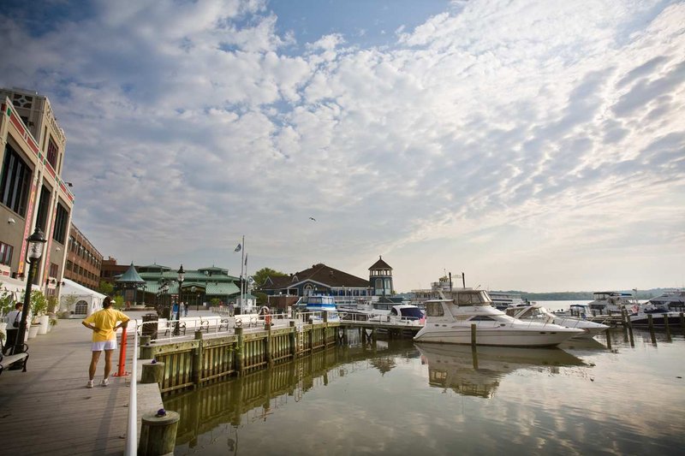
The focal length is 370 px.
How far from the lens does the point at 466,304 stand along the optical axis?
33.9 m

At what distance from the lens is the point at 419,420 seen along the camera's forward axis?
12461 millimetres

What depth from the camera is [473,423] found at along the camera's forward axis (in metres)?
12.1

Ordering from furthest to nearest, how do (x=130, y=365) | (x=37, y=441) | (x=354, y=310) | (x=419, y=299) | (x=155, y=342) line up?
(x=419, y=299) > (x=354, y=310) > (x=155, y=342) > (x=130, y=365) > (x=37, y=441)

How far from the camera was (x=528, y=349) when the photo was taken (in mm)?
29000

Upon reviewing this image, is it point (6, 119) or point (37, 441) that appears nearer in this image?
point (37, 441)

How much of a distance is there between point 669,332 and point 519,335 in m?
22.6

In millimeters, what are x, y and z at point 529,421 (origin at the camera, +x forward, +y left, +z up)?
(12219, -6117, -6327)

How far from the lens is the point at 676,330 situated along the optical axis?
43938mm

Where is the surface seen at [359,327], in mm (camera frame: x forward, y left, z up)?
(38812, -1734, -10316)

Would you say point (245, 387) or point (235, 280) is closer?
point (245, 387)

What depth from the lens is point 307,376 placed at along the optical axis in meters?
20.9

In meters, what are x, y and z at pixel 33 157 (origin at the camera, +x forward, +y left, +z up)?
(23.41, 19.33, 4.40)

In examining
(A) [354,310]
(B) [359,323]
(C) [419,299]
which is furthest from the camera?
(C) [419,299]

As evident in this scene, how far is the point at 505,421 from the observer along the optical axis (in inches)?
483

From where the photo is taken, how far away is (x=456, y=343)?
32.1 meters

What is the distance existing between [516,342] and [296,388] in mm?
19986

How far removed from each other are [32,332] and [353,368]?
17.6m

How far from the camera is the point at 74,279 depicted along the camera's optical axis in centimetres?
5981

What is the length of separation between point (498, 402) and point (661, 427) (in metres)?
4.89

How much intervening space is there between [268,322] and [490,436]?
15.8 metres

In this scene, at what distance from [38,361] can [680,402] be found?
76.9 ft

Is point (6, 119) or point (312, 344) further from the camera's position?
point (312, 344)
